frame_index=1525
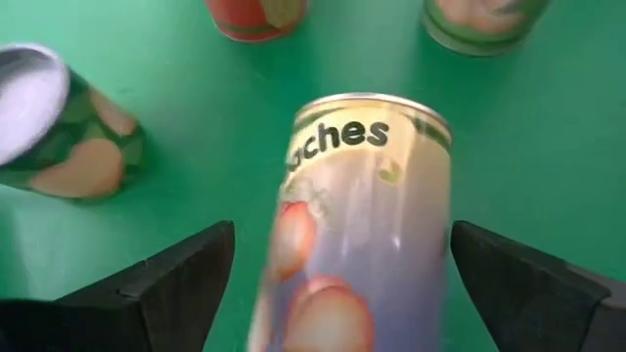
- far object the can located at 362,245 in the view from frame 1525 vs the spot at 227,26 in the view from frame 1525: spot at 227,26 in the view from frame 1525
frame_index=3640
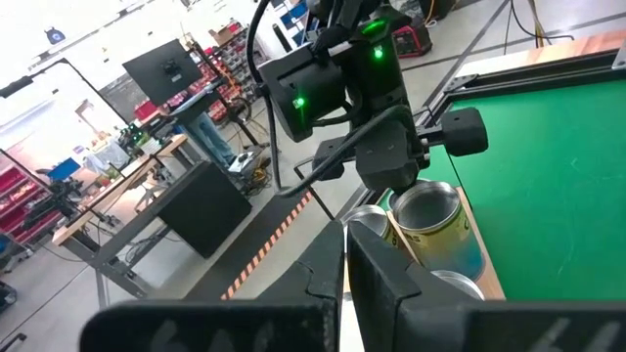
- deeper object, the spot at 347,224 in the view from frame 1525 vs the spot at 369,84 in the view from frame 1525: spot at 369,84 in the view from frame 1525
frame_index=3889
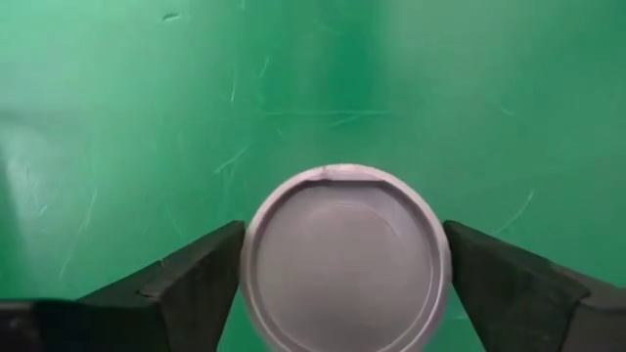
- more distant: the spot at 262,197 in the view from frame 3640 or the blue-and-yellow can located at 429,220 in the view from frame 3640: spot at 262,197 in the view from frame 3640
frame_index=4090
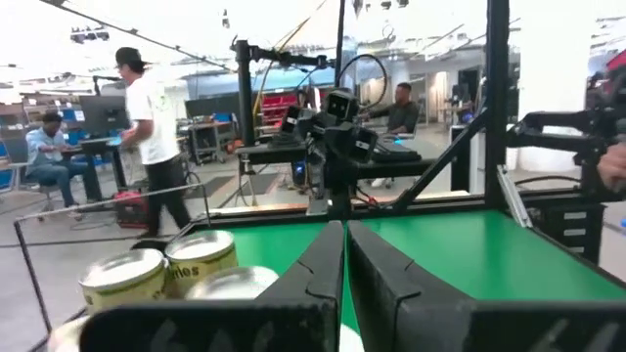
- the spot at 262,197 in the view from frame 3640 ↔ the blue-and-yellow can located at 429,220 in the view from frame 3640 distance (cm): 271.9
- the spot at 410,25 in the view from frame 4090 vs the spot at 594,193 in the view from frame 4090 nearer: spot at 594,193 in the view from frame 4090
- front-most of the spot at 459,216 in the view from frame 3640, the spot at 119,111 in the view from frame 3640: spot at 459,216 in the view from frame 3640
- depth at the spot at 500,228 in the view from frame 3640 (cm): 41.6
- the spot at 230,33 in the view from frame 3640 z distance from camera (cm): 544.1
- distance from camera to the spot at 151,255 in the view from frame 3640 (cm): 329.6
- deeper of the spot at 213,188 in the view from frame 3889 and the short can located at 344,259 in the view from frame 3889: spot at 213,188 in the view from frame 3889
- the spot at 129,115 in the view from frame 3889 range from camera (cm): 17.3
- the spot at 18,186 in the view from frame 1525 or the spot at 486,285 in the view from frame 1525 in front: spot at 486,285 in the view from frame 1525
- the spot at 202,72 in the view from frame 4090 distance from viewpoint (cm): 495.2
